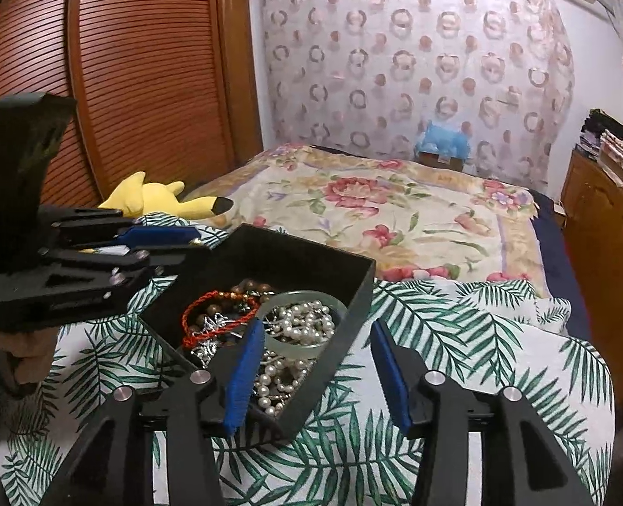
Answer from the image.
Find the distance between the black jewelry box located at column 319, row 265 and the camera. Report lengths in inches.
The distance between the lens and the black jewelry box located at column 319, row 265 is 8.4 inches.
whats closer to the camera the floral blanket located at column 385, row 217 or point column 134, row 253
Out of the floral blanket located at column 385, row 217 and point column 134, row 253, closest to the camera is point column 134, row 253.
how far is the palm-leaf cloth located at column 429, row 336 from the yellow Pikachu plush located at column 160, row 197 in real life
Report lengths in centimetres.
A string stretched from the yellow Pikachu plush located at column 160, row 197 to the palm-leaf cloth located at column 429, row 336 would measure 73.5 centimetres.
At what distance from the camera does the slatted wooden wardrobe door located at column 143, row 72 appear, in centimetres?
In this image, the depth of the slatted wooden wardrobe door located at column 143, row 72 is roughly 71.3 centimetres.
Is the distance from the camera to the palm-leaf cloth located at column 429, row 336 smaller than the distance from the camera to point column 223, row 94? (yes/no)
Yes
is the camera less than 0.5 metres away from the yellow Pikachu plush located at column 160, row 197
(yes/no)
No
